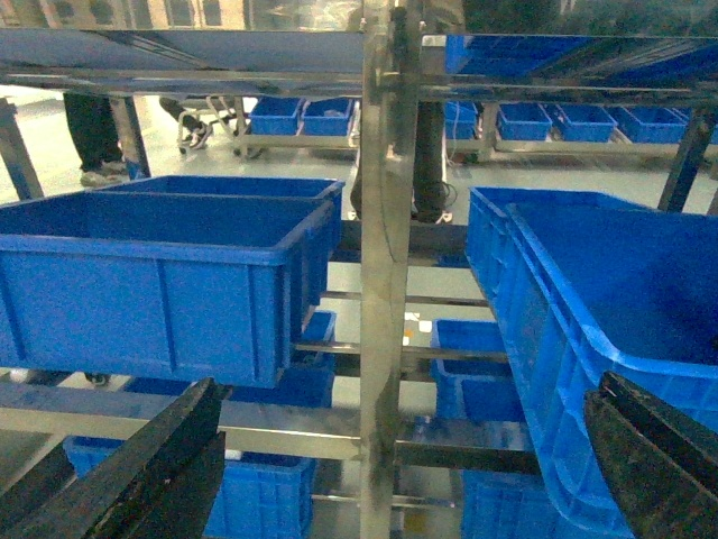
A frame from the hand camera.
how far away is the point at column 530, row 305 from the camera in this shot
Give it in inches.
20.5 inches
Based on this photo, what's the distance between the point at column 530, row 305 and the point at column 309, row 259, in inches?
11.6 inches
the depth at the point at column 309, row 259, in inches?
24.9 inches
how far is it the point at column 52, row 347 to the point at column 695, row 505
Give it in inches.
25.1 inches
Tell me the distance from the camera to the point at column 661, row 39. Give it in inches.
12.0 inches
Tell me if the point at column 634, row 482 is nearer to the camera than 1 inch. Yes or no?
no
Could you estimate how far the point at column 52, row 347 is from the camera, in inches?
21.3 inches
